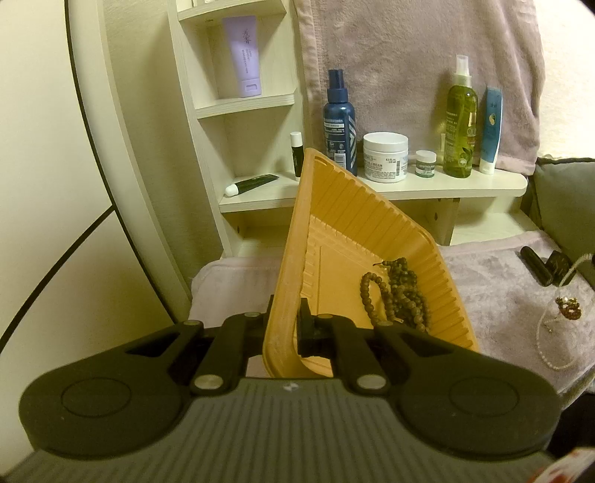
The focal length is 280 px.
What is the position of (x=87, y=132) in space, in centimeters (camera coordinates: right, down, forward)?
(-32.4, -16.6, 33.1)

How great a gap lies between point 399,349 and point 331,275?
195 millimetres

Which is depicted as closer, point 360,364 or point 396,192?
point 360,364

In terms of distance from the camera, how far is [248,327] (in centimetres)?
9.5

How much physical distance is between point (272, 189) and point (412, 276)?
217 millimetres

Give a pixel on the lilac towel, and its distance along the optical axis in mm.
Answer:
(494, 290), 283 mm

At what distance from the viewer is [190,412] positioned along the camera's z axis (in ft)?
0.156

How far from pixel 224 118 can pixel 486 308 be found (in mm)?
438

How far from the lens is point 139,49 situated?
1.009 feet

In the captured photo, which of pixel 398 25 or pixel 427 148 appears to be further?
pixel 427 148

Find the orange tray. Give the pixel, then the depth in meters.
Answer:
[345,222], 0.330 meters

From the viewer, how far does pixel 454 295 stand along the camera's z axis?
0.831ft

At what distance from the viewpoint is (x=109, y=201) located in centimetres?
39.9

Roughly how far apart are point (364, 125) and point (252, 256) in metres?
0.252

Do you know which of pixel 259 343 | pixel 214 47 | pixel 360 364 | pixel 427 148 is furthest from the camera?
pixel 427 148

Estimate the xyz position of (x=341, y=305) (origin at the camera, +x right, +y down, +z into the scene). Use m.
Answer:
(0.046, 0.062, 0.242)

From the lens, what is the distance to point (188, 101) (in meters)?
0.278

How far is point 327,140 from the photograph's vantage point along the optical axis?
1.122 feet

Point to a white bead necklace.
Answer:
[550,334]

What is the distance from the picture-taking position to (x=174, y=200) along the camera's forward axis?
1.518 ft
